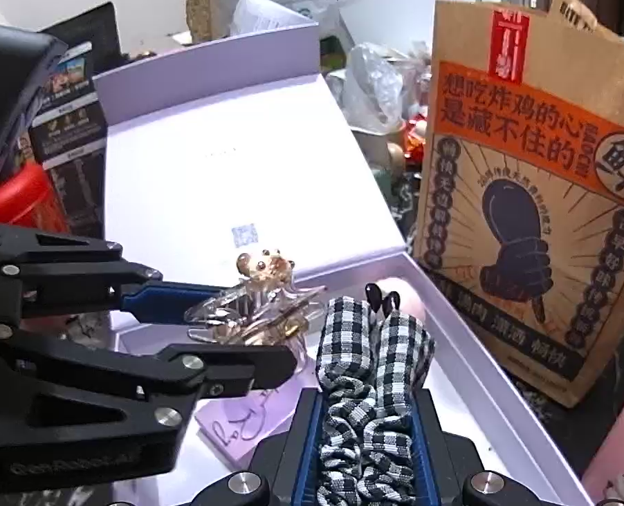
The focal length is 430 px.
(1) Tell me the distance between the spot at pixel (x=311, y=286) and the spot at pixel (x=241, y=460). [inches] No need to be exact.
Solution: It's about 5 in.
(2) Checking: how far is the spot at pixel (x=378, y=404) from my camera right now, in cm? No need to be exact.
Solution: 10 cm, roughly.
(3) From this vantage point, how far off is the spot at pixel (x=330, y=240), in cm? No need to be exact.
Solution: Somewhere near 31 cm.
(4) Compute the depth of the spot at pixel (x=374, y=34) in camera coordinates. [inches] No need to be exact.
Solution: Roughly 35 in.
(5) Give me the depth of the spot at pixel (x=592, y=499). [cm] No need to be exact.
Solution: Close to 16 cm.
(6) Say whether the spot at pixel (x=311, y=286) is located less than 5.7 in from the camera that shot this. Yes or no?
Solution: No.
